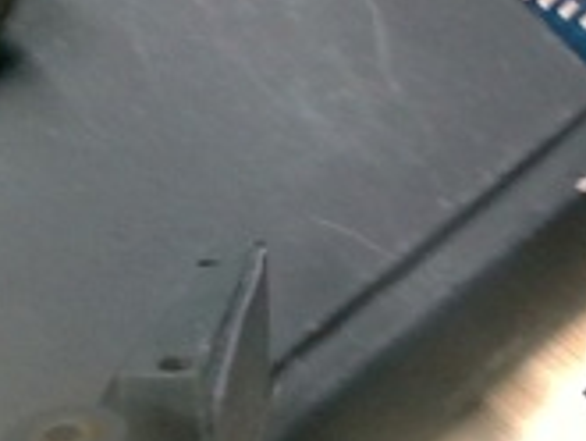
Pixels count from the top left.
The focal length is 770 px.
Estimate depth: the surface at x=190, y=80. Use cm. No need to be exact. It's 15 centimetres away.
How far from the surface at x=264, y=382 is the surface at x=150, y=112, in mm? Somewhere around 78 millimetres.
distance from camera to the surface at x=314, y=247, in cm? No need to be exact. 13 centimetres or so.
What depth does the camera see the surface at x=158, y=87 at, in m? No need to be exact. The surface at x=158, y=87 sits about 0.16 metres away.
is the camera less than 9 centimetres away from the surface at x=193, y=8 no
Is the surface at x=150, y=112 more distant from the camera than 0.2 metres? no
